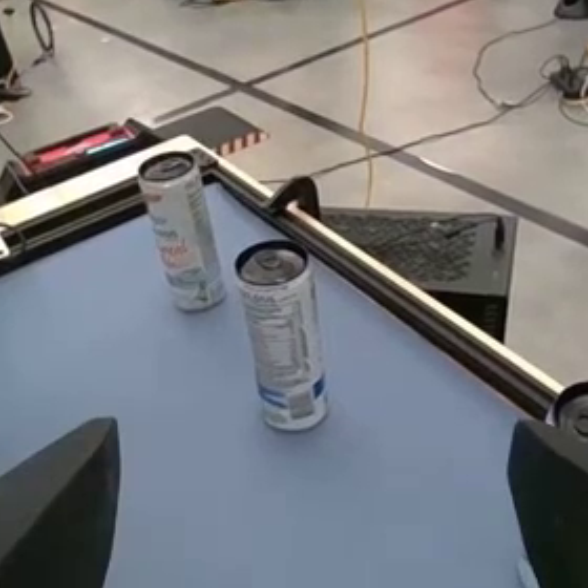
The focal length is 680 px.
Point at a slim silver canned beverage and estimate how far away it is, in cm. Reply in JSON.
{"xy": [274, 267], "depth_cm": 49.0}
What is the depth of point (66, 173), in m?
2.074
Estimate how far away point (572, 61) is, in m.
3.092
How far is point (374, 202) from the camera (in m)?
2.435
